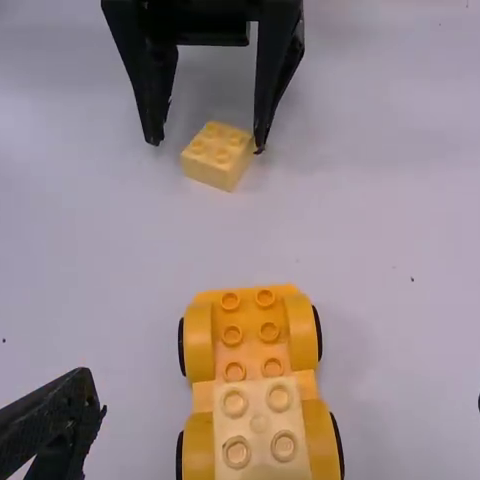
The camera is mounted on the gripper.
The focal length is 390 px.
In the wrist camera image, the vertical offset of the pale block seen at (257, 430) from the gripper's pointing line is 4.2 cm down.
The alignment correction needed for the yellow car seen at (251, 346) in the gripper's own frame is 1.6 cm to the left and 4.0 cm down.
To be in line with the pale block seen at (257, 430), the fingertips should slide 1.1 cm to the left.
